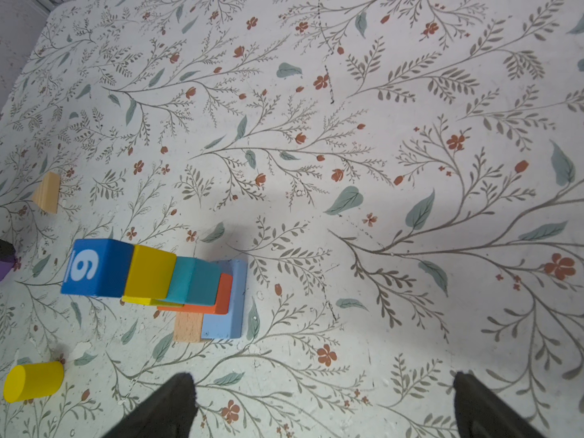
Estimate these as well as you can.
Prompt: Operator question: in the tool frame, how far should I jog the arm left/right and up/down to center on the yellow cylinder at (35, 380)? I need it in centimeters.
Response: Left 27.0 centimeters / down 14.1 centimeters

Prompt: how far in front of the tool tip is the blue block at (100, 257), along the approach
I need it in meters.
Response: About 0.067 meters

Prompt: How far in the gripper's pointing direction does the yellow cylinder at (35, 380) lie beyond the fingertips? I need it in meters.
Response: About 0.111 meters

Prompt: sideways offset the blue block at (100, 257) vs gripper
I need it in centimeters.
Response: Left 12.1 centimeters

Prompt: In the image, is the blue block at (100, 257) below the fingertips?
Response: No

